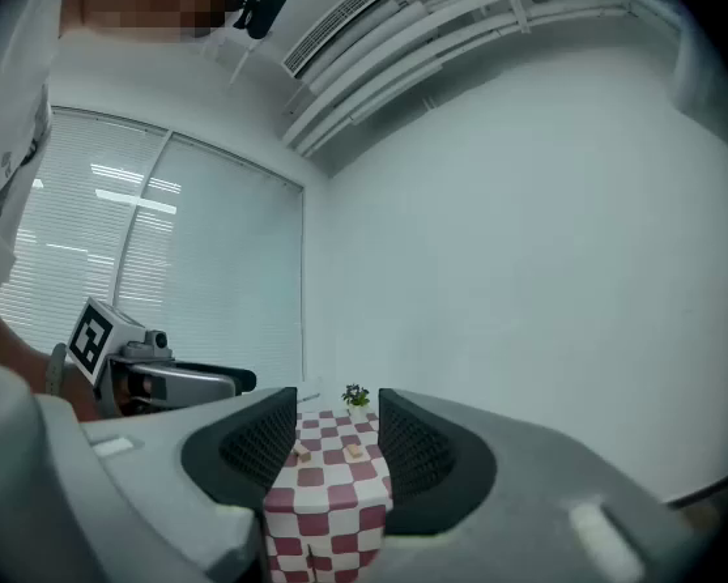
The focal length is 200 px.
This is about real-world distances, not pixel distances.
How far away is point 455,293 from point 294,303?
989 mm

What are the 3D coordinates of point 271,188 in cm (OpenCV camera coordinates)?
(-67.9, -77.6, 127.5)

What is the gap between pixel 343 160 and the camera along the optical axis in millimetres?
1711

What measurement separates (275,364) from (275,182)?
1322 mm

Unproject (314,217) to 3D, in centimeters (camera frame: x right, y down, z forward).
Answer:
(-40.3, -61.6, 153.6)

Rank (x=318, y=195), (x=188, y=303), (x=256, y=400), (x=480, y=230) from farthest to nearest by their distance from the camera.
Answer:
(x=318, y=195) > (x=480, y=230) > (x=188, y=303) > (x=256, y=400)

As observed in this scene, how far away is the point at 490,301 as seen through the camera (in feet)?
2.88

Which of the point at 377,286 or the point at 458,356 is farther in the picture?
the point at 377,286

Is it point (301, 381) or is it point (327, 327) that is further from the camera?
point (327, 327)

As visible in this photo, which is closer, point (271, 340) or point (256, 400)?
point (256, 400)

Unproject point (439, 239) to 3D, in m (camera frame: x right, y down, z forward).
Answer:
(0.433, -0.291, 1.079)

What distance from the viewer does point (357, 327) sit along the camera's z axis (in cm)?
136.3

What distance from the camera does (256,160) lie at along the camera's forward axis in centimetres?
115.2

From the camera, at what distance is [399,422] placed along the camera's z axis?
0.09 m

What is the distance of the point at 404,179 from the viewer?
4.157 feet

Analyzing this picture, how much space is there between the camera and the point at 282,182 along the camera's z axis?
1367 millimetres

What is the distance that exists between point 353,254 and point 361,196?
48.7 cm

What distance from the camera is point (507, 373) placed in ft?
2.55

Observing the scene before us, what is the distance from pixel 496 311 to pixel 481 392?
0.39 metres

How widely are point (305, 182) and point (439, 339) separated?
158.9 centimetres

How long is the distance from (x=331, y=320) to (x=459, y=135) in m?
1.57

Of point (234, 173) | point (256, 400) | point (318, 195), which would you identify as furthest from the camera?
point (318, 195)

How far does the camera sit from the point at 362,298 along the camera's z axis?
4.483 feet
